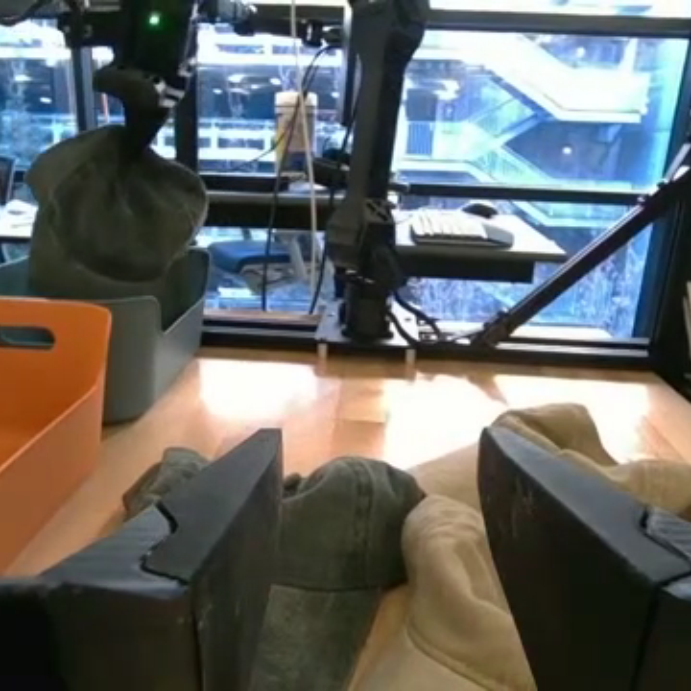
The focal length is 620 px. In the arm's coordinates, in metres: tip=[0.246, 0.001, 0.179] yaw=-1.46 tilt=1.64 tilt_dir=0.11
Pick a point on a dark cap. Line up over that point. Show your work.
Dark cap: pixel (342, 523)
Going straight down, the gripper lands: below the image
Error right in the image ≈ 0.005 m
Error up in the image ≈ 0.199 m
Image right, in the arm's axes = (cos(yaw), sin(yaw)) = (cos(-1.46), sin(-1.46)) = (0.111, -0.994)
Image up, in the arm's axes = (-sin(yaw), cos(yaw)) = (0.994, 0.111)
Move = error right × image right + error up × image up = 0.005 × (0.111, -0.994) + 0.199 × (0.994, 0.111) = (0.198, 0.017) m
Goal = tip + move = (0.246, 0.001) + (0.198, 0.017) = (0.444, 0.018) m
Length of the move = √(0.198² + 0.017²) = 0.199 m
Lined up already (within 0.02 m)? 0.199 ≥ 0.02, so no
